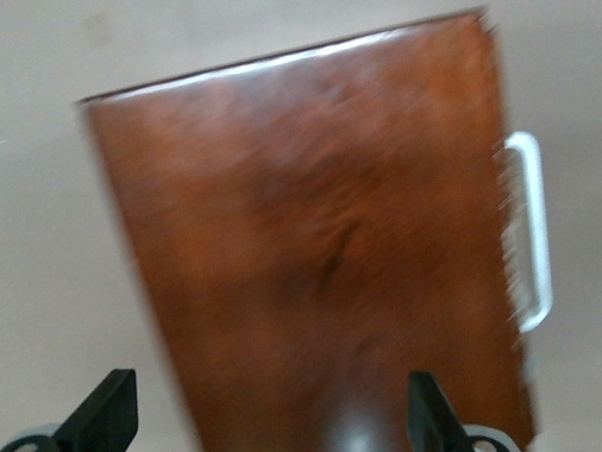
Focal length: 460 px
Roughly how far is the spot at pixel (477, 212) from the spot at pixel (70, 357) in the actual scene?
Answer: Roughly 52.2 cm in a straight line.
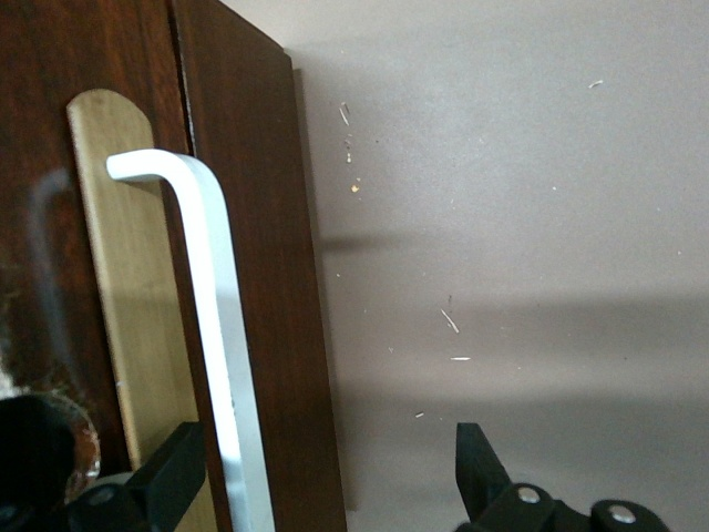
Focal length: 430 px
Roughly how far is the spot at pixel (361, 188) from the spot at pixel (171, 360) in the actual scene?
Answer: Roughly 16.0 cm in a straight line.
